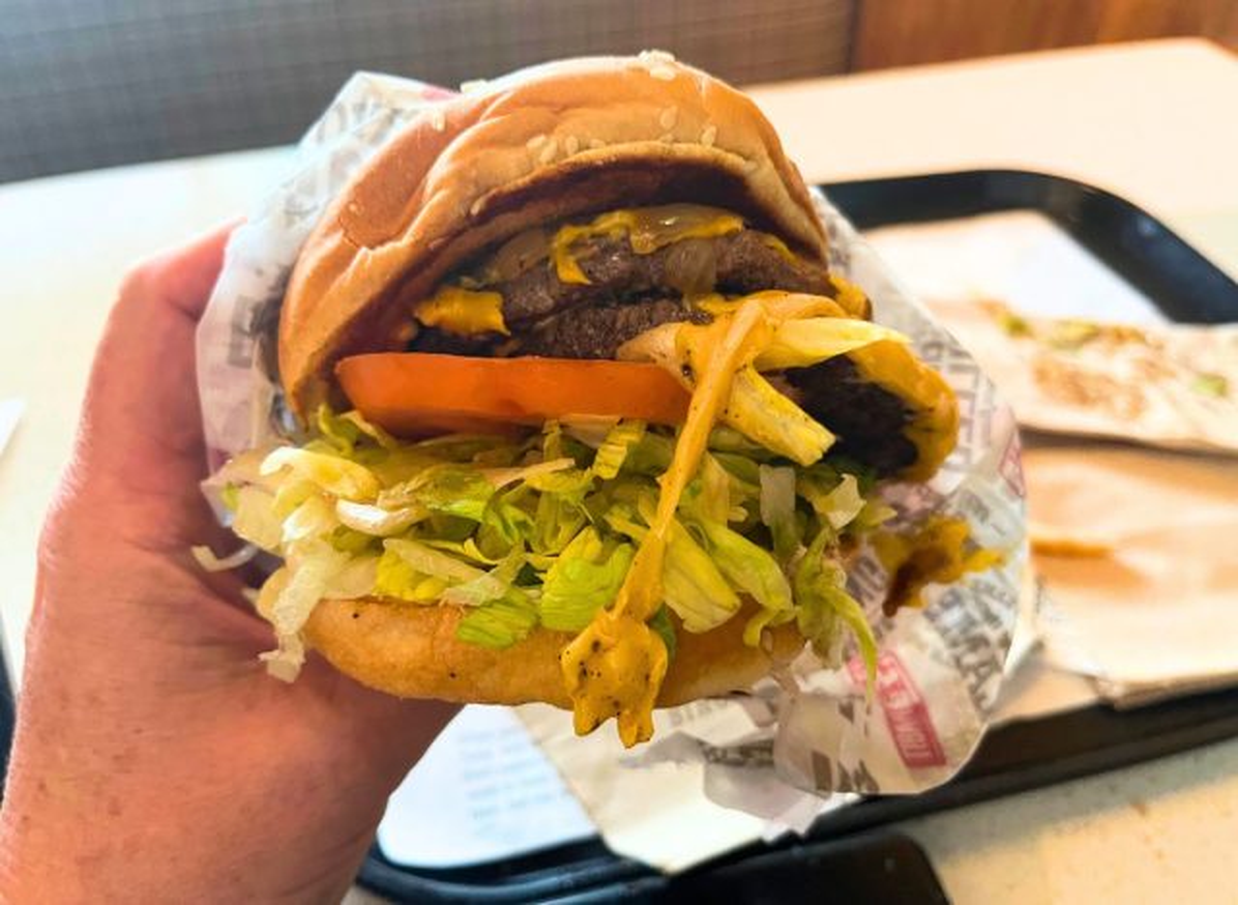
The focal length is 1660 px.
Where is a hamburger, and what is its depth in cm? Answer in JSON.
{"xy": [585, 408], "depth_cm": 28.8}
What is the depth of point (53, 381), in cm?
45.2
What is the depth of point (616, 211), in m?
0.30
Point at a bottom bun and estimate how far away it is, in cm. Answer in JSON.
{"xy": [521, 666], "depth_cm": 28.2}
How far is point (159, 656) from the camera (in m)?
0.31
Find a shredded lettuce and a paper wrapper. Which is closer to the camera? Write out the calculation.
Shredded lettuce: at (552, 525), depth: about 28.7 cm
Paper wrapper: at (772, 718), depth: about 34.0 cm
Comparison: 28.7 < 34.0
Closer to the camera: shredded lettuce
